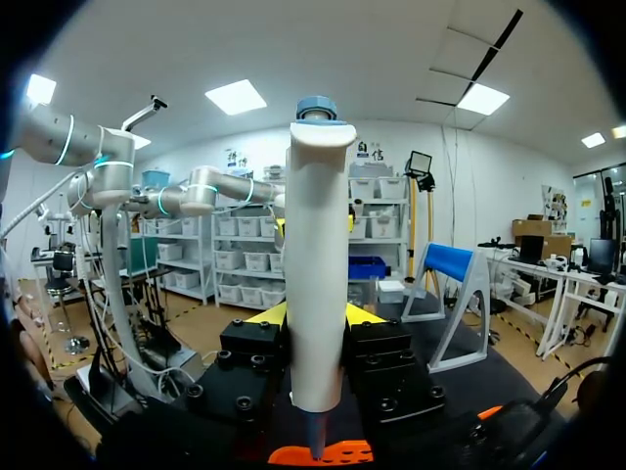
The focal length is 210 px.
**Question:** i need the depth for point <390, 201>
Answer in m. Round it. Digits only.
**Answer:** 2.08

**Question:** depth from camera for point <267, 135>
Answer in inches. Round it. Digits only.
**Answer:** 113

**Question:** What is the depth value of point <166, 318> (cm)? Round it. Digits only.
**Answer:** 182

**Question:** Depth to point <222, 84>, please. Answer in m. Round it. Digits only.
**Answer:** 1.74

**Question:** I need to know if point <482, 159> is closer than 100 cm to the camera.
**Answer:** No.

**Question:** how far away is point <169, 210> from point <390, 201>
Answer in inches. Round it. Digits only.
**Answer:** 78

